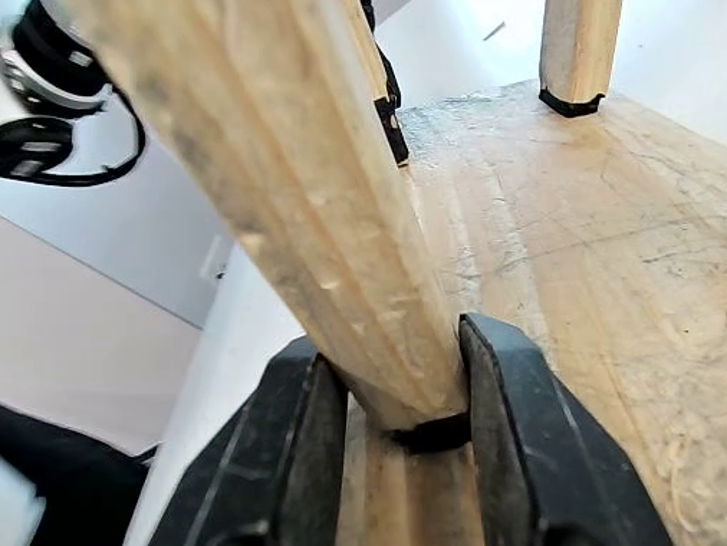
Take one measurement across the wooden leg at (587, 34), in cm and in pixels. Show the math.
Actual size: about 3.5 cm
Endpoints: (543, 30), (615, 38)
Size in pixels = sqrt((615 - 543)^2 + (38 - 30)^2) = 72 px
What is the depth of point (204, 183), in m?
0.06
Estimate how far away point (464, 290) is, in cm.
13.8
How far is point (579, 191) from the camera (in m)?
0.16
